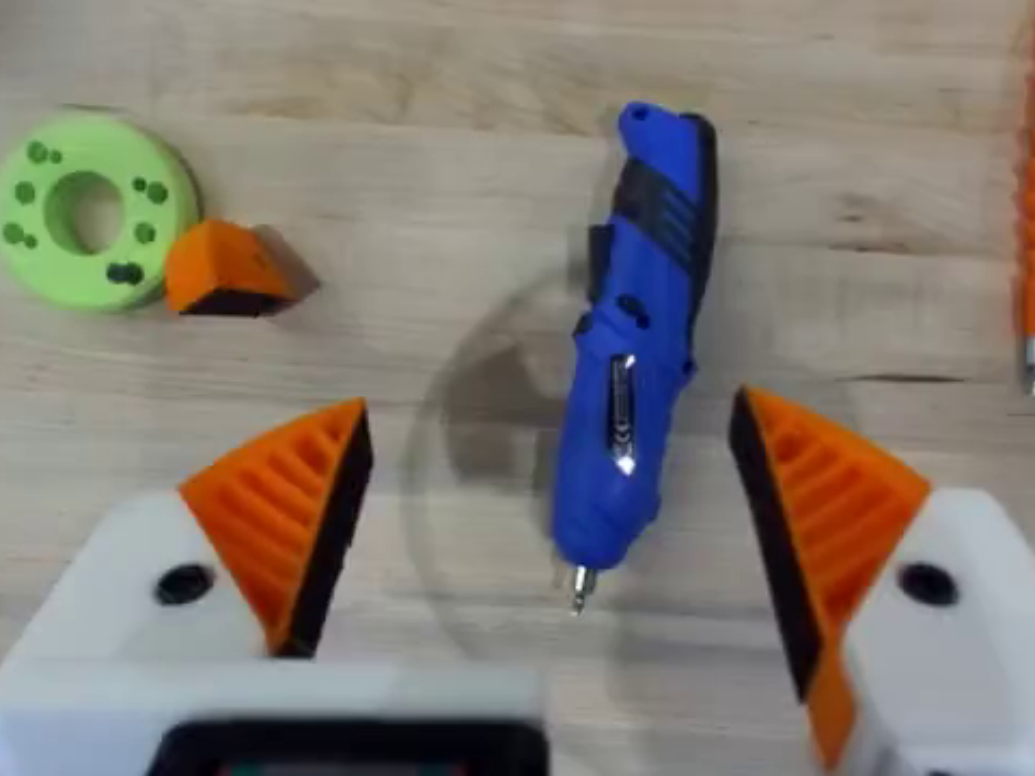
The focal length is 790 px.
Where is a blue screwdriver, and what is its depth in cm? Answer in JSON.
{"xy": [630, 343], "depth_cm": 33.7}
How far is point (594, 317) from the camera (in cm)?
34.2
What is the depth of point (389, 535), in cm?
38.6
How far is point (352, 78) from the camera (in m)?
0.373
